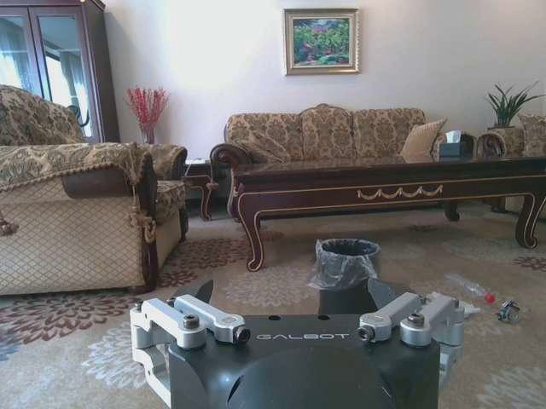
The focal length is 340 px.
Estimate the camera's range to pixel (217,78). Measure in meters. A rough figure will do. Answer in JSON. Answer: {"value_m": 3.5}
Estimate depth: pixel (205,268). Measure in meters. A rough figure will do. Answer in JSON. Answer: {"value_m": 1.8}
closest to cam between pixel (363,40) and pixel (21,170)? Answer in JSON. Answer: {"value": "pixel (21,170)"}
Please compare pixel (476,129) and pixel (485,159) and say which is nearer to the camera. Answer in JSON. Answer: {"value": "pixel (485,159)"}
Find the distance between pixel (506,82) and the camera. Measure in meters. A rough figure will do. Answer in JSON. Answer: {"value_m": 3.8}
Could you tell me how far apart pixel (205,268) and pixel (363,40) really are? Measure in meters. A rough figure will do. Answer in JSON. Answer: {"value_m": 3.1}
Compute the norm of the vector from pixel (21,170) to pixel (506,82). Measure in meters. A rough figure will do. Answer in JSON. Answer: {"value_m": 4.5}
